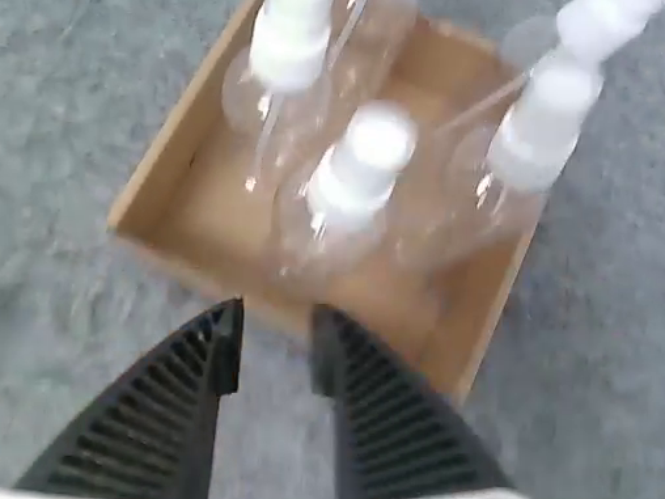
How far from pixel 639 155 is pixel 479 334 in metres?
0.202

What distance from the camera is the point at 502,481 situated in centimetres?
8.6

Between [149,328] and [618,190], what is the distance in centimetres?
28.9

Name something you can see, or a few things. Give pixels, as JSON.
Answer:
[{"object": "bottles", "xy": [280, 83]}]

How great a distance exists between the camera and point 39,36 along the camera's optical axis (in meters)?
0.340

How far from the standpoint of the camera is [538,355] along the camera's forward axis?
32.6cm

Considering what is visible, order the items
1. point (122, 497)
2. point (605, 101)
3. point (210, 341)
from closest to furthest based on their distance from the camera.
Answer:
point (122, 497) < point (210, 341) < point (605, 101)

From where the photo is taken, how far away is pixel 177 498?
0.081m

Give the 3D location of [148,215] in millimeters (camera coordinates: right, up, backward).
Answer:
(-93, 17, -295)

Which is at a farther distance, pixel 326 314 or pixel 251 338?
pixel 251 338

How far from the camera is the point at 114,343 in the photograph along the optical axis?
28.4 cm

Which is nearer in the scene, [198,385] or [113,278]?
[198,385]

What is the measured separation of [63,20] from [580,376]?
36.1 centimetres

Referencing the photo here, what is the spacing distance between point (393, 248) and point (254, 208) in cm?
8.1

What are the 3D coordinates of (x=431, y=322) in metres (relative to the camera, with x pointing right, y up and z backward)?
(0.053, -0.039, -0.320)

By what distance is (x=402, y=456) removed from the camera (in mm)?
90

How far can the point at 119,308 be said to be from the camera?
290 mm

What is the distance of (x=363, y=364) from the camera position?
11.1 cm
